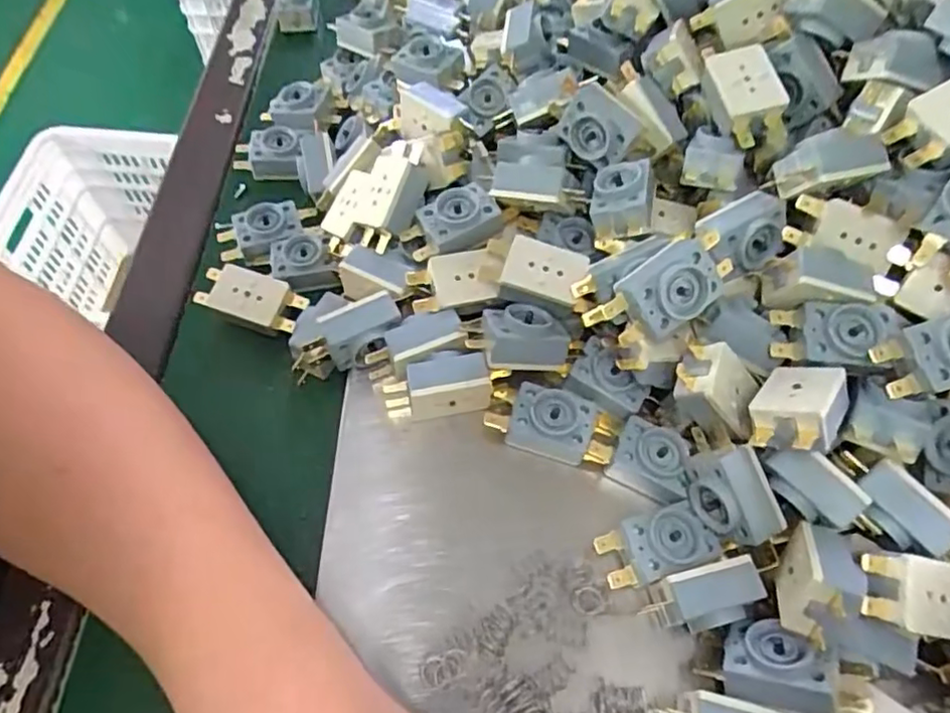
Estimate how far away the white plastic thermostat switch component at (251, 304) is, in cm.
33.8
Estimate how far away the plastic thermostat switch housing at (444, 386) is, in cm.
29.1
